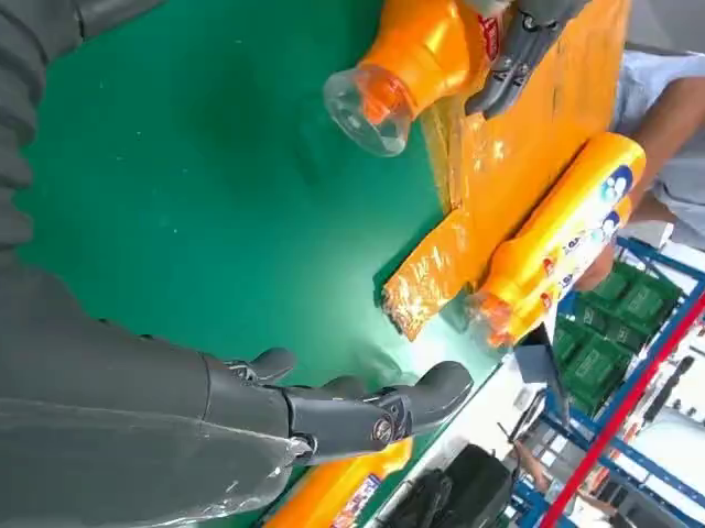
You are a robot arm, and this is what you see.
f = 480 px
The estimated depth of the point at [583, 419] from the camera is 250 centimetres.
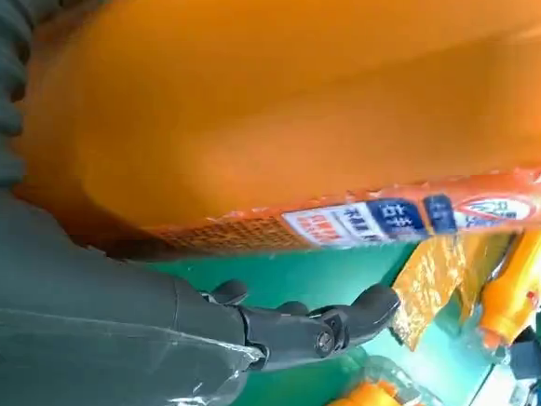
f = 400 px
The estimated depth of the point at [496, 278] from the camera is 55 centimetres.
